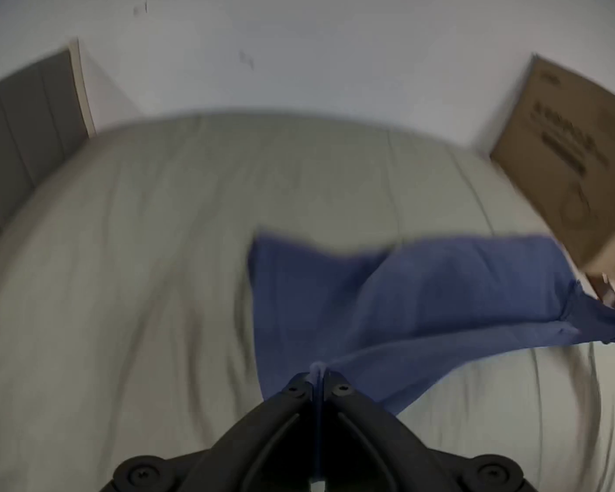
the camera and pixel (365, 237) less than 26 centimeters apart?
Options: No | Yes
No
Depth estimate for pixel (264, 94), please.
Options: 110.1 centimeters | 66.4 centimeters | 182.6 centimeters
66.4 centimeters
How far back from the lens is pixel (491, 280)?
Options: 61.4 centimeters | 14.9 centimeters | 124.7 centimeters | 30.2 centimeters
30.2 centimeters
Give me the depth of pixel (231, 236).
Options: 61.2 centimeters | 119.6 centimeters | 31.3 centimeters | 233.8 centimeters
31.3 centimeters
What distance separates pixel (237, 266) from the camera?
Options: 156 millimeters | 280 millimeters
280 millimeters
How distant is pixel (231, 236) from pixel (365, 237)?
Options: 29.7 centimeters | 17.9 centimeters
17.9 centimeters
